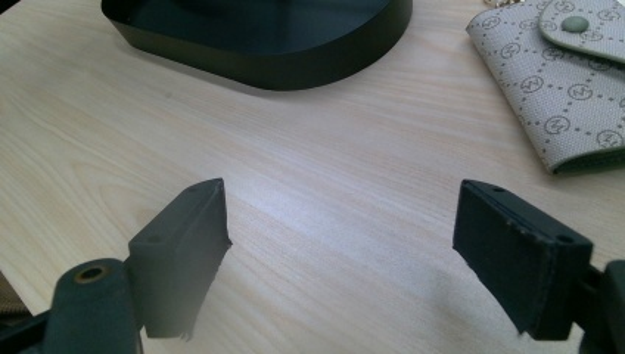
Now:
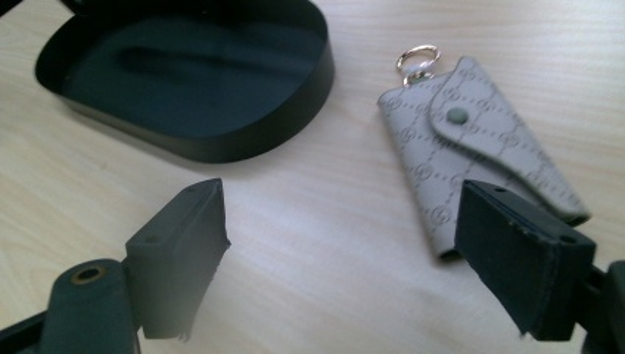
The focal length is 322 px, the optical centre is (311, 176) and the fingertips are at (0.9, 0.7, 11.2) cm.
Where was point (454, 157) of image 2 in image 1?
[571, 68]
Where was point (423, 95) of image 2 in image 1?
[527, 12]
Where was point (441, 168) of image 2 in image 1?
[555, 79]
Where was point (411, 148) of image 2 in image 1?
[516, 62]
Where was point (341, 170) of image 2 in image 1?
[426, 94]
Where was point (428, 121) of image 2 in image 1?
[537, 33]
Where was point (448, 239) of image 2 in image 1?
[569, 148]
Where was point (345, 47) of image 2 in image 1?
out of view
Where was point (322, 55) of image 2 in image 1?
out of view
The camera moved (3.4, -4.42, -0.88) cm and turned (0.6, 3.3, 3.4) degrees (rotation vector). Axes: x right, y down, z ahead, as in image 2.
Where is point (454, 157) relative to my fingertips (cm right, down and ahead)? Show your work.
Match in image 1: (571, 68)
Lens distortion: small
With the camera's turn undone = (571, 68) rotated by (-0.6, -3.3, -3.4) degrees = (535, 62)
Disparity in y = 62 - 157 = -95 px
Pixels from centre = 62 - 176 = -114 px
Depth = (focal length · move down - pixels from centre · move ahead) / disparity = (322 · (-4.42) - (-114) · (-0.88)) / (-95) = (-1423.24 - 100.32) / (-95) = -1523.56 / (-95) = 16.0 cm
Right of the camera = (x - centre x) · depth / focal length = (454 - 311) · 16.0 / 322 = 7.1 cm
Down from the camera = (y - centre y) · depth / focal length = (157 - 176) · 16.0 / 322 = -0.9 cm
From the fingertips = (right, down, depth) - fingertips = (7.1, -0.9, 16.0) - (0.9, 0.7, 11.2) = (6.2, -1.6, 4.8) cm
Between the fingers? no
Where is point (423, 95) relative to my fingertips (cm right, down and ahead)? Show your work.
Match in image 1: (527, 12)
Lens distortion: small
With the camera's turn undone = (527, 12) rotated by (-0.6, -3.3, -3.4) degrees = (491, 10)
Disparity in y = 10 - 95 = -85 px
Pixels from centre = 10 - 176 = -166 px
Depth = (focal length · move down - pixels from centre · move ahead) / disparity = (322 · (-4.42) - (-166) · (-0.88)) / (-85) = (-1423.24 - 146.08) / (-85) = -1569.32 / (-85) = 18.5 cm
Right of the camera = (x - centre x) · depth / focal length = (423 - 311) · 18.5 / 322 = 6.4 cm
Down from the camera = (y - centre y) · depth / focal length = (95 - 176) · 18.5 / 322 = -4.7 cm
From the fingertips = (right, down, depth) - fingertips = (6.4, -4.7, 18.5) - (0.9, 0.7, 11.2) = (5.5, -5.4, 7.3) cm
Between the fingers? no
